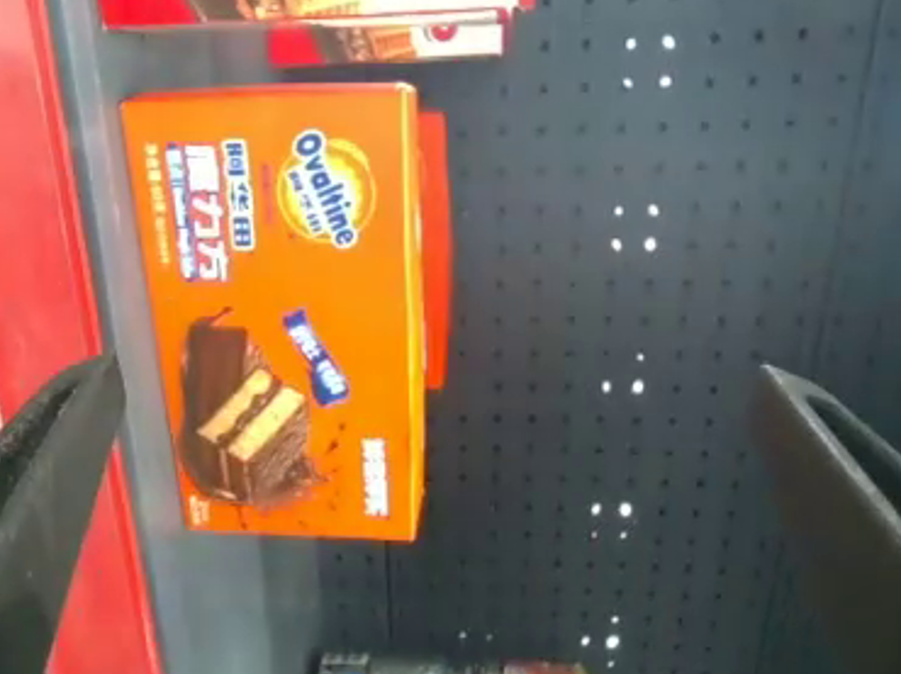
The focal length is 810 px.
I'd like to know the width of the orange box at (276, 166).
About 9.6 cm.

